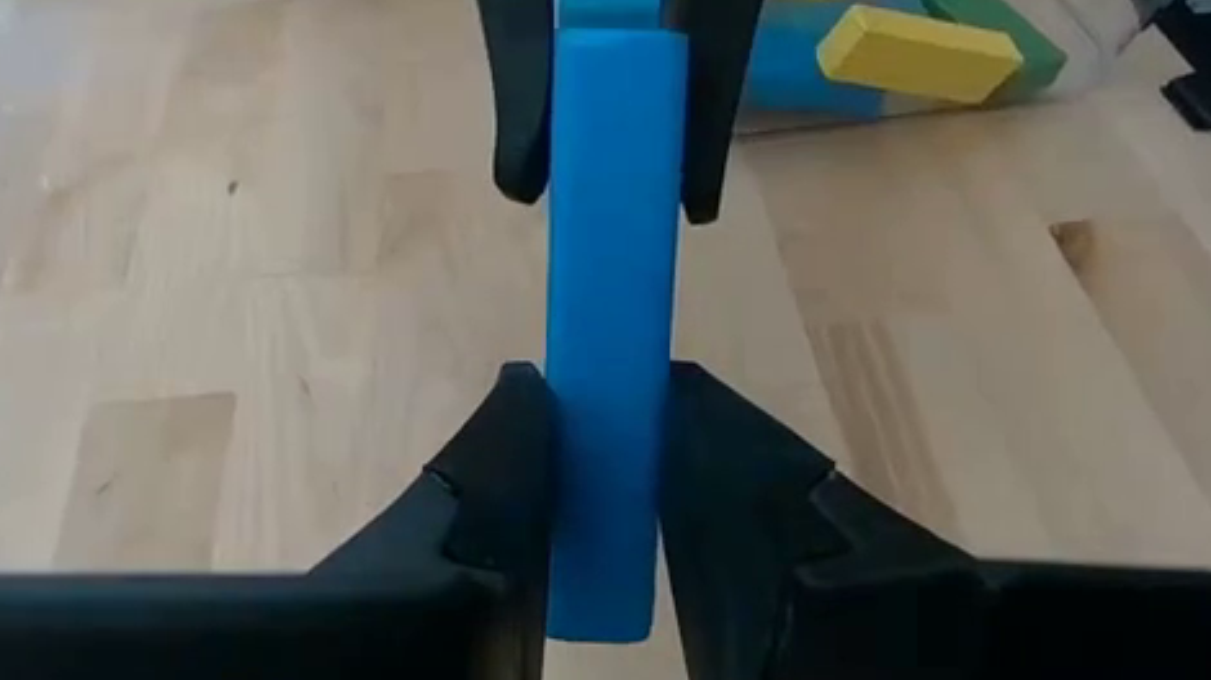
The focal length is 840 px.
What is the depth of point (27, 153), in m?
0.35
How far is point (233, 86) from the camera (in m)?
0.37
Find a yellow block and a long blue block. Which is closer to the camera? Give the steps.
Yellow block: pixel (892, 50), depth ≈ 30.3 cm
Long blue block: pixel (622, 68), depth ≈ 9.5 cm
Comparison: 9.5 < 30.3
Answer: long blue block
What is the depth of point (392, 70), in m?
0.37
